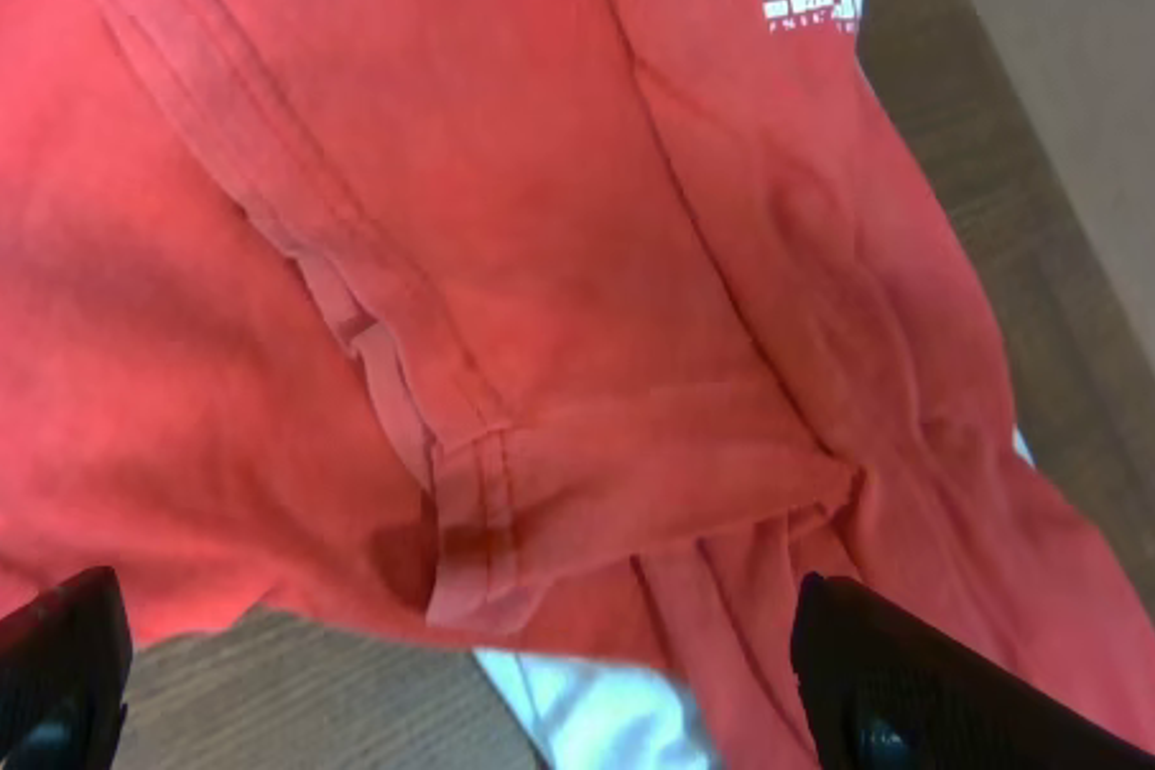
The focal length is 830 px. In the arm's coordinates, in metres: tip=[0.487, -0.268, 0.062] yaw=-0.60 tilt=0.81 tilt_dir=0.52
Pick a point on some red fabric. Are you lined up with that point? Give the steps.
Red fabric: at (177, 105)
Spot straight below the gripper: (328, 588)
Gap right in the image ≈ -0.037 m
Gap up in the image ≈ 0.087 m
Image right, in the arm's axes = (cos(yaw), sin(yaw)) = (cos(-0.60), sin(-0.60)) = (0.825, -0.565)
Image up, in the arm's axes = (-sin(yaw), cos(yaw)) = (0.565, 0.825)
Move = gap right · image right + gap up · image up = -0.037 · (0.825, -0.565) + 0.087 · (0.565, 0.825) = (0.019, 0.093) m
Target = tip + move = (0.487, -0.268) + (0.019, 0.093) = (0.506, -0.175) m
Distance to move = √(0.019² + 0.093²) = 0.095 m
Lined up (within 0.02 m)? 0.095 ≥ 0.02, so no
